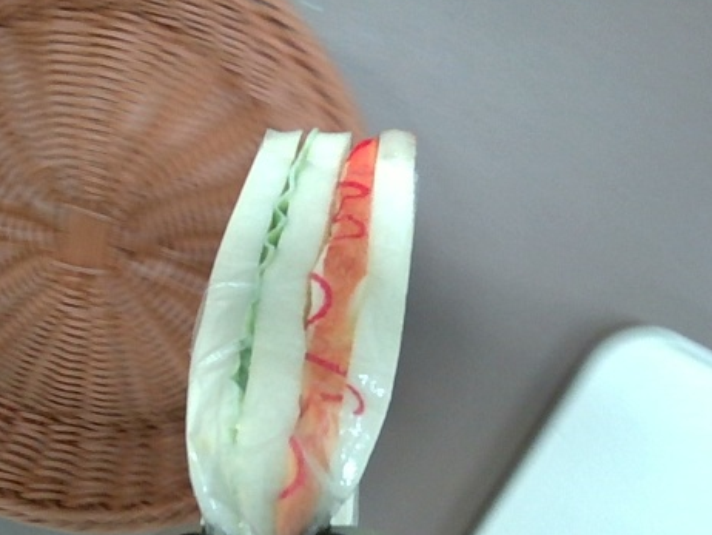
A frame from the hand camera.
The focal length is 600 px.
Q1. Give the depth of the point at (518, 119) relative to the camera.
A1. Approximately 30.5cm.

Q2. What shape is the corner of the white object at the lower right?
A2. Rounded

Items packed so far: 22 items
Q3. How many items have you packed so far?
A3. 22 items

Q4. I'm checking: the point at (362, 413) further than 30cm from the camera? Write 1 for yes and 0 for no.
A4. 0

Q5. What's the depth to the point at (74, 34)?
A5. Approximately 28.6cm.

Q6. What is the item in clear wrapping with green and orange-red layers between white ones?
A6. It is a wrapped sandwich, possibly a toy one.

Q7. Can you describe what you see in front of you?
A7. A sandwich in clear wrapping is in the middle of the view, close to the camera. Behind it on the left is a round woven brown basket on a grey surface. Part of a smooth white object shows at the lower right.

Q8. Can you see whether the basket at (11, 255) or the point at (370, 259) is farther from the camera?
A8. The basket at (11, 255).

